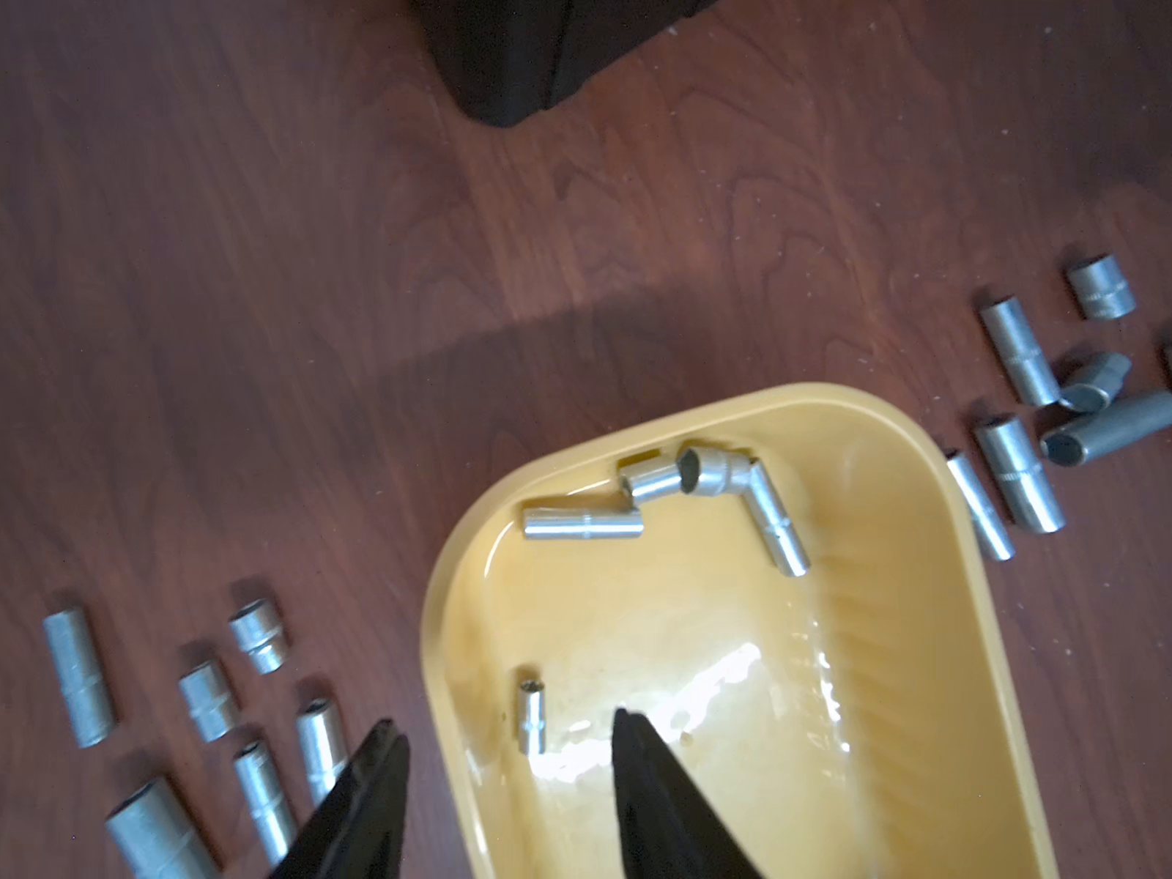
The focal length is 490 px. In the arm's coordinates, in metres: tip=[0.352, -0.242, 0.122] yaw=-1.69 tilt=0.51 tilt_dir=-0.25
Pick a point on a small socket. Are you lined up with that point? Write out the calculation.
Small socket: pixel (532, 716)
Going straight down, the gripper lands at: (499, 590)
Error right in the picture: about 0.012 m
Error up in the picture: about -0.044 m
Picture right, in the arm's axes = (cos(yaw), sin(yaw)) = (cos(-1.69), sin(-1.69)) = (-0.119, -0.993)
Picture up, in the arm's axes = (-sin(yaw), cos(yaw)) = (0.993, -0.119)
Move = error right * picture right + error up * picture up = 0.012 * (-0.119, -0.993) + (-0.044) * (0.993, -0.119) = (-0.045, -0.007) m
Target = tip + move = (0.352, -0.242) + (-0.045, -0.007) = (0.307, -0.249) m
Length of the move = sqrt((-0.045)^2 + (-0.007)^2) = 0.046 m
Lined up (within 0.02 m)? 0.046 >= 0.02, so no
